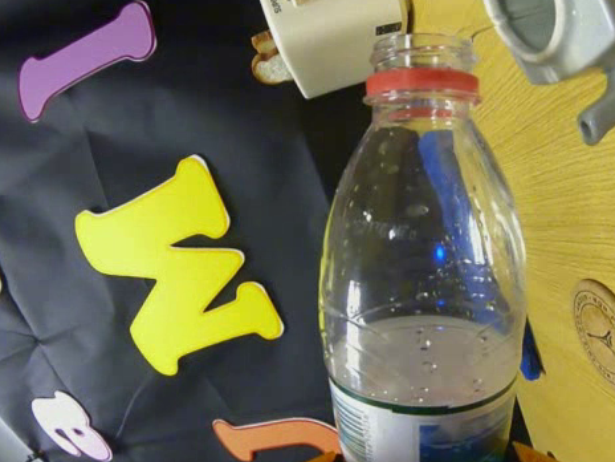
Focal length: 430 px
<question>Who's farther from the camera here, the surface at (293, 416) or the surface at (414, 223)?</question>
<answer>The surface at (293, 416)</answer>
<question>Of the surface at (603, 25) and the surface at (137, 332), which sits deeper in the scene?</question>
<answer>The surface at (137, 332)</answer>
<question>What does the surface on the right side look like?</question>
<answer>Light wood with visible grain</answer>
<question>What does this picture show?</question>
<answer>A clear plastic bottle stands in front of a dark sheet with colourful letter shapes on it, beside a light wooden surface with other items around.</answer>
<question>Is the round wooden coaster @ (607, 333) less than 6 in away from where the picture was taken? Yes or no?</question>
<answer>No</answer>
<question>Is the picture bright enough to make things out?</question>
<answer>Yes, it is well lit</answer>
